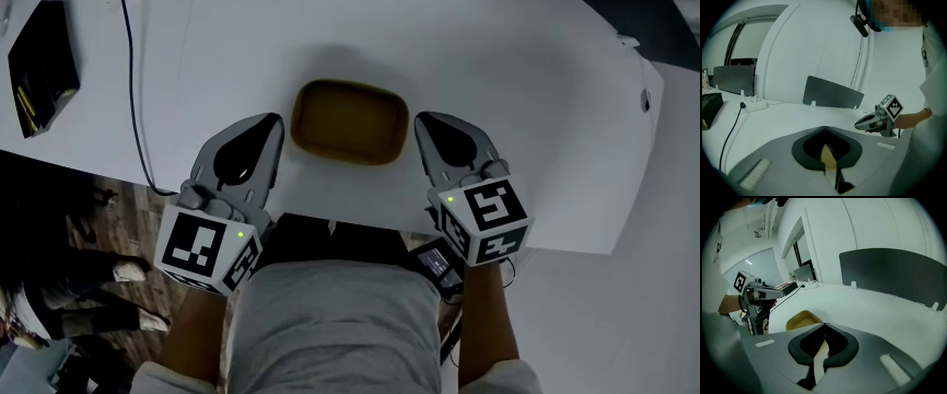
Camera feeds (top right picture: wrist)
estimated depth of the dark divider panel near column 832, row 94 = 21 in.
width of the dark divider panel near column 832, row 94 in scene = 9 in.
